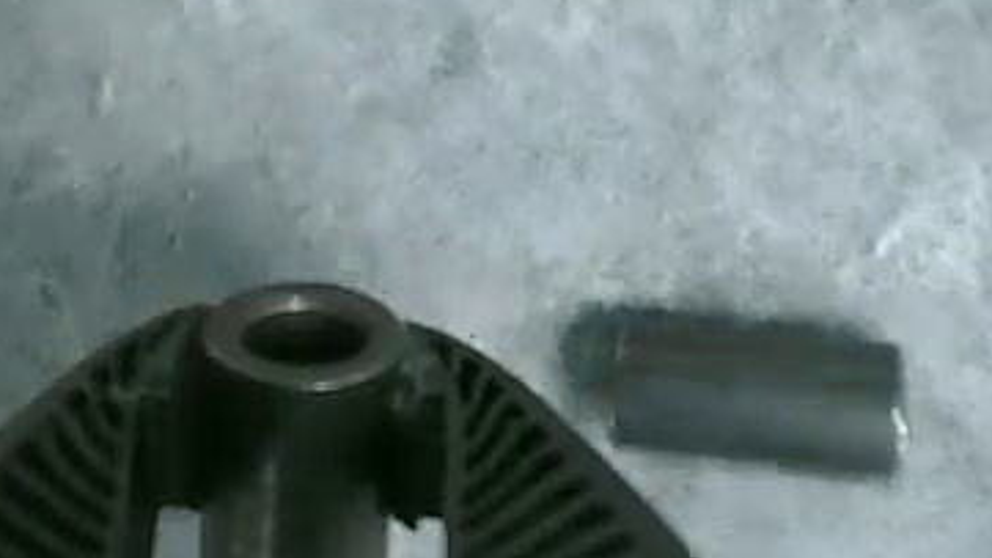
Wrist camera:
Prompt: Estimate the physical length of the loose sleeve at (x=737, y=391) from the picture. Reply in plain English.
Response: Somewhere around 3.3 cm.

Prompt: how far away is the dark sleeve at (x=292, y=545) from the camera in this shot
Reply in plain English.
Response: Roughly 11.1 cm.

